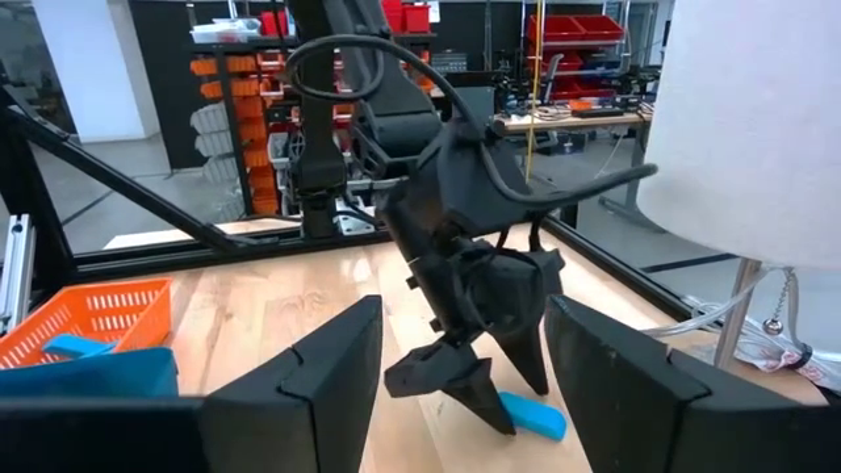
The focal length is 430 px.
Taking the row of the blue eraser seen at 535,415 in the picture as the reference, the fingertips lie above it.
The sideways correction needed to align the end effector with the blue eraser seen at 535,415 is 79 millimetres right.
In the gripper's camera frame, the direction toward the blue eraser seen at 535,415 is down.
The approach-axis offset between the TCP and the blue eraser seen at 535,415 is 171 millimetres.
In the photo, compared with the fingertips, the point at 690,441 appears lower.
